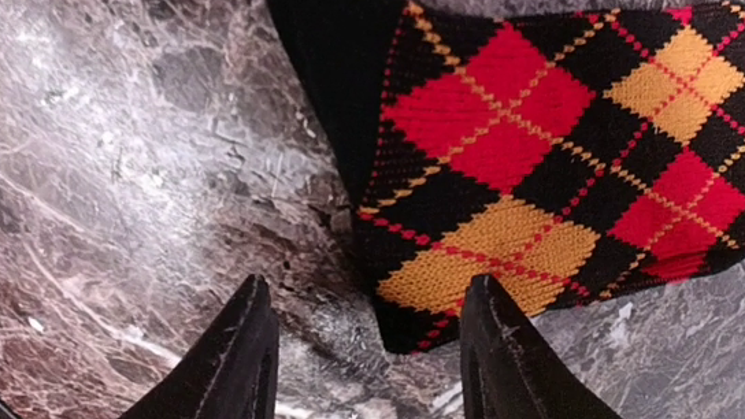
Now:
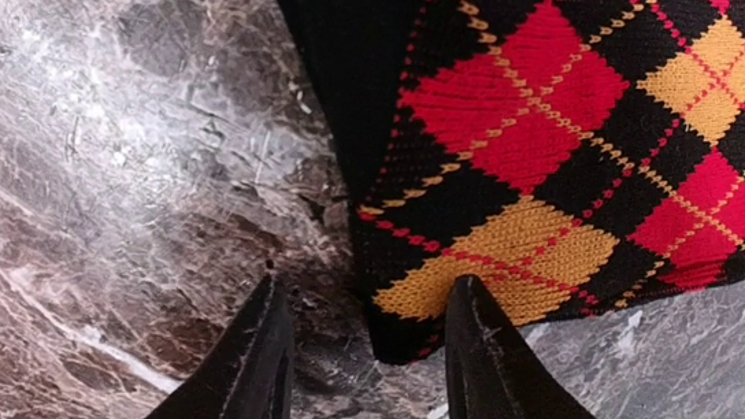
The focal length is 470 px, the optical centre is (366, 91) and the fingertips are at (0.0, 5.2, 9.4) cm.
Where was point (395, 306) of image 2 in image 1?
[393, 295]
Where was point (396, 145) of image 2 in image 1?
[383, 152]
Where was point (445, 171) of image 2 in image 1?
[428, 174]
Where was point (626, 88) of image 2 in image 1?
[593, 97]
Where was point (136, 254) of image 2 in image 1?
[173, 260]
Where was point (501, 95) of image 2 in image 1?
[472, 108]
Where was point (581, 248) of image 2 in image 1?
[565, 243]
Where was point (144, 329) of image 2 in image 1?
[181, 326]
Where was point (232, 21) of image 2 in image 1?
[246, 64]
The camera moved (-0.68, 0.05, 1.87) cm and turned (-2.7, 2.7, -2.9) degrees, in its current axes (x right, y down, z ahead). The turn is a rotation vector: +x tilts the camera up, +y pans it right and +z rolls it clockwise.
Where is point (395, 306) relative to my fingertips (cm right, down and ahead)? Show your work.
Same point in image 1: (393, 295)
Lens distortion: noticeable, but triangulation still works here
With the camera's turn undone = (393, 295) rotated by (2.7, -2.7, 2.9) degrees = (361, 270)
Shift in y = 270 - 306 = -36 px
Pixels from centre = 270 - 91 = 179 px
Depth = (focal length * move down - pixels from centre * move ahead) / shift = (470 * 0.05 - 179 * 1.87) / (-36) = (23.5 - 334.73) / (-36) = -311.23 / (-36) = 8.6 cm
Right of the camera: about 0.6 cm
Down from the camera: about 4.3 cm
From the fingertips = (right, down, depth) - fingertips = (0.6, 4.3, 8.6) - (0.0, 5.2, 9.4) = (0.6, -0.9, -0.8) cm
If I closed now, would that point be between the fingertips? maybe
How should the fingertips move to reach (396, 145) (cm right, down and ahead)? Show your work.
Same point in image 1: (383, 152)
Lens distortion: small
With the camera's turn undone = (383, 152) rotated by (2.7, -2.7, 2.9) degrees = (358, 130)
Shift in x = 358 - 396 = -38 px
Pixels from centre = 358 - 366 = -8 px
Depth = (focal length * move right - pixels from centre * move ahead) / shift = (470 * (-0.68) - (-8) * 1.87) / (-38) = (-319.6 - (-14.96)) / (-38) = -304.64 / (-38) = 8.0 cm
Right of the camera = (x - centre x) * depth / focal length = (396 - 366) * 8.0 / 470 = 0.5 cm
Down from the camera = (y - centre y) * depth / focal length = (145 - 91) * 8.0 / 470 = 0.9 cm
From the fingertips = (right, down, depth) - fingertips = (0.5, 0.9, 8.0) - (0.0, 5.2, 9.4) = (0.5, -4.3, -1.4) cm
If I closed now, would that point be between the fingertips? no
